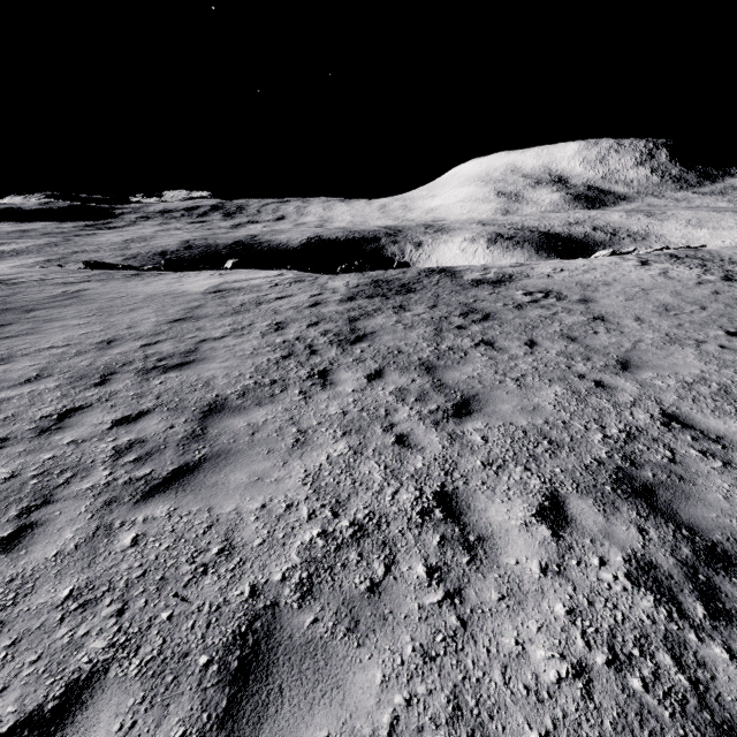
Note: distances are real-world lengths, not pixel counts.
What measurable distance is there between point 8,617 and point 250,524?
1766 millimetres

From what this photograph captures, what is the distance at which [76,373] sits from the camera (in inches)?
288

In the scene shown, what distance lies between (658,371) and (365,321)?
22.7 ft

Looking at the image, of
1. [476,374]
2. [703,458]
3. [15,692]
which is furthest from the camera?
[476,374]

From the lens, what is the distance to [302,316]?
11.6 m

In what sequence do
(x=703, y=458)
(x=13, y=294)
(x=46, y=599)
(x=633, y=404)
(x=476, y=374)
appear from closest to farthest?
(x=46, y=599), (x=703, y=458), (x=633, y=404), (x=476, y=374), (x=13, y=294)

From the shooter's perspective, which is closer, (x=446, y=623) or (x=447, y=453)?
(x=446, y=623)

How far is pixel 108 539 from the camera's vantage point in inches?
134

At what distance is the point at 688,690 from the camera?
2.25 metres

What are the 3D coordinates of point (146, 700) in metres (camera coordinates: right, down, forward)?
(-1.34, 2.01, 2.23)

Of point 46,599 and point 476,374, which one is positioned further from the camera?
point 476,374

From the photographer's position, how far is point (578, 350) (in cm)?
828

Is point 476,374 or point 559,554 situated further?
point 476,374

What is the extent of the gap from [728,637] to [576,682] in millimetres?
1231

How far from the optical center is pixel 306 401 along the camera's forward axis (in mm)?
6270

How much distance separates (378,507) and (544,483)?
1.89 m

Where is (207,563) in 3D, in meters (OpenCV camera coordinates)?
(-1.38, 1.68, 3.18)

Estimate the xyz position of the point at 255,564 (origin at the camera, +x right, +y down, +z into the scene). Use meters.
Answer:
(-0.97, 1.69, 3.17)

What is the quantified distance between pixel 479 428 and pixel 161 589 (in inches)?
162

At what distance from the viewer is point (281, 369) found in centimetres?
766

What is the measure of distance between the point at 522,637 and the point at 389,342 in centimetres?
694

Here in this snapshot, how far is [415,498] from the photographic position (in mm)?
3963

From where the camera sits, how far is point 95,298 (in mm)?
14406
